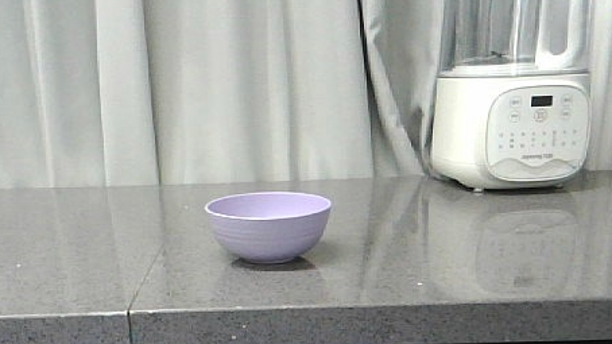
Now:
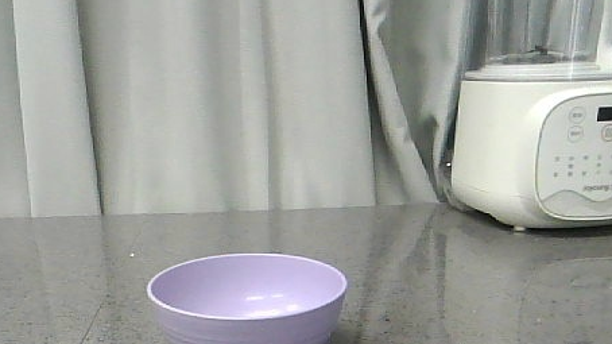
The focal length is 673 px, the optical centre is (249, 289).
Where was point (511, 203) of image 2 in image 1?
[470, 169]
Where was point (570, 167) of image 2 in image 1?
[512, 141]
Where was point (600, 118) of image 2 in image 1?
[533, 104]
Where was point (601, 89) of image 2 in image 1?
[535, 83]
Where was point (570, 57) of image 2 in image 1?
[516, 59]
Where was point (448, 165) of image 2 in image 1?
[429, 144]
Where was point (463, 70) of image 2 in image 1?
[439, 70]
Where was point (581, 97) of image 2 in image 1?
[519, 89]
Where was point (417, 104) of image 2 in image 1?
[408, 98]
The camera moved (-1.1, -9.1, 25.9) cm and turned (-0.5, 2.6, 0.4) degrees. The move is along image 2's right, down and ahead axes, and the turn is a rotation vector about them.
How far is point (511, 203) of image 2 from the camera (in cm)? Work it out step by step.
Same point in image 1: (470, 169)
Lens distortion: small
With the camera's turn undone = (470, 169) rotated by (0.5, -2.6, -0.4) degrees = (436, 163)
Shift in x = 436 - 511 = -75 px
Pixels from centre = 436 - 249 = 187 px
Depth = (focal length * move right - pixels from centre * move ahead) / shift = (673 * (-1.1) - 187 * 25.9) / (-75) = (-740.3 - 4843.3) / (-75) = -5583.6 / (-75) = 74.4 cm
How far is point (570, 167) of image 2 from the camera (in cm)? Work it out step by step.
Same point in image 1: (512, 141)
Lens distortion: small
With the camera's turn undone = (512, 141) rotated by (0.5, -2.6, -0.4) degrees = (477, 136)
Shift in x = 477 - 570 = -93 px
Pixels from centre = 477 - 249 = 228 px
Depth = (focal length * move right - pixels from centre * move ahead) / shift = (673 * (-1.1) - 228 * 25.9) / (-93) = (-740.3 - 5905.2) / (-93) = -6645.5 / (-93) = 71.5 cm
